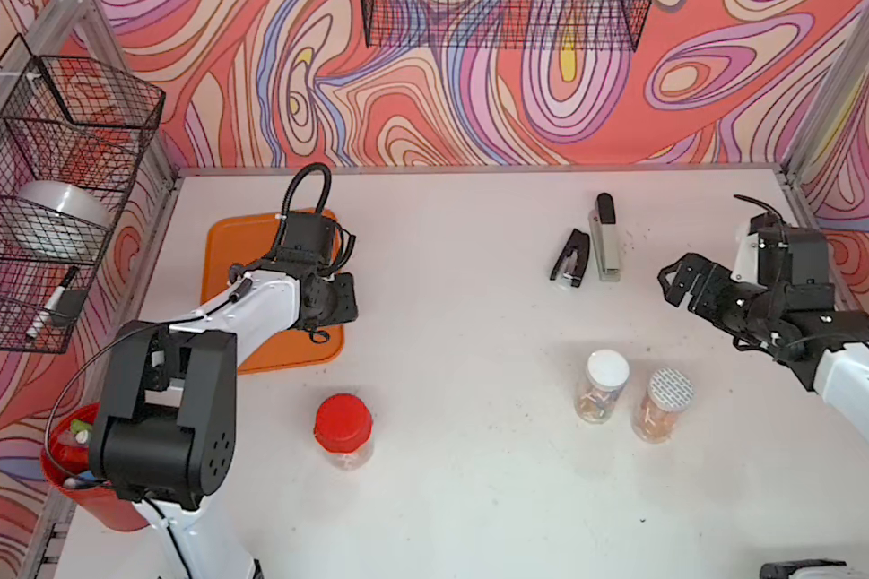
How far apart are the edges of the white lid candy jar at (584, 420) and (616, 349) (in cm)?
12.2
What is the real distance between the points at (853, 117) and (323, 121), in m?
0.907
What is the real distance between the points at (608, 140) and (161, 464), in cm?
95.2
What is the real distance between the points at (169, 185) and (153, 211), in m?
0.057
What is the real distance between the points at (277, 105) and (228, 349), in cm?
72.7
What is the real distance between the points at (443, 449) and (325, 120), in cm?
60.9
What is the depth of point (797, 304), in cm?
65.0
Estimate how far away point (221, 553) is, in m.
0.600
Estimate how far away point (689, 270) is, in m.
0.777
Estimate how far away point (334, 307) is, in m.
0.878
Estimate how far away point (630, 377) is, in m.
0.834
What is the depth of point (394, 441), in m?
0.908
